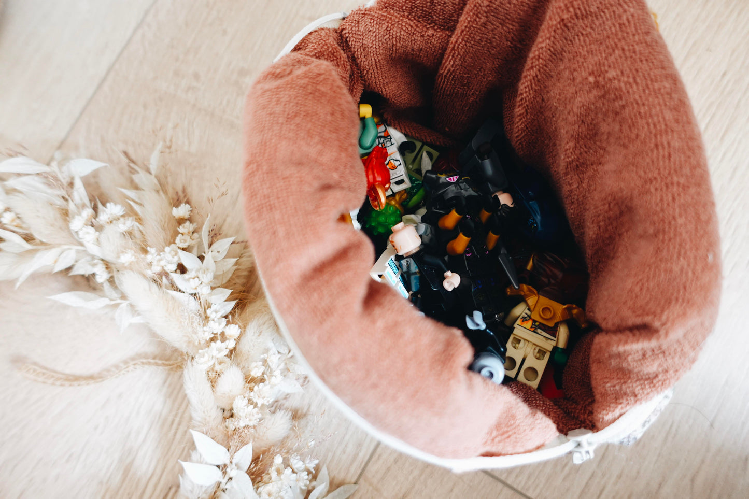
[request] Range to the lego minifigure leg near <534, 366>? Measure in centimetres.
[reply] 17.6cm.
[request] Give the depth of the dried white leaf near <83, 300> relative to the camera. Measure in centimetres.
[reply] 21.9cm.
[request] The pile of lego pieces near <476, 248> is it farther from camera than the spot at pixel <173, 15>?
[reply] Nope.
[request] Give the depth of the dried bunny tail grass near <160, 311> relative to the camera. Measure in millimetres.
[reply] 200mm.
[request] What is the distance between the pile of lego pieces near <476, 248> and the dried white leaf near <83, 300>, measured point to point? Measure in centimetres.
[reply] 16.0cm.
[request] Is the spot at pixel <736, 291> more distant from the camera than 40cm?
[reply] Nope.
